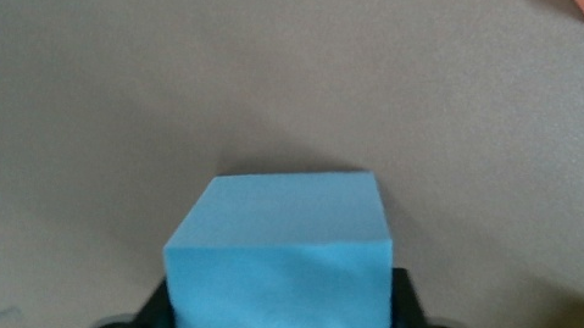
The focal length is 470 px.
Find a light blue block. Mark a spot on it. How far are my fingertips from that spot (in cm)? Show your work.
Where the fingertips would meet: pixel (288, 305), depth ≈ 16.4 cm
Light blue block: pixel (281, 259), depth ≈ 12.3 cm
Ahead = object depth − fingertip depth = 12.3 − 16.4 = -4.1 cm
Right of the fingertips ≈ 0.1 cm
Down from the fingertips ≈ -2.8 cm
Distance = √(ahead² + right² + down²) = √((-4.1)² + 0.1² + (-2.8)²) = 5.0 cm
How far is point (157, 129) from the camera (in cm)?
17.5
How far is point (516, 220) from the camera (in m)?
0.180
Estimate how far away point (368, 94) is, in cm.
17.0
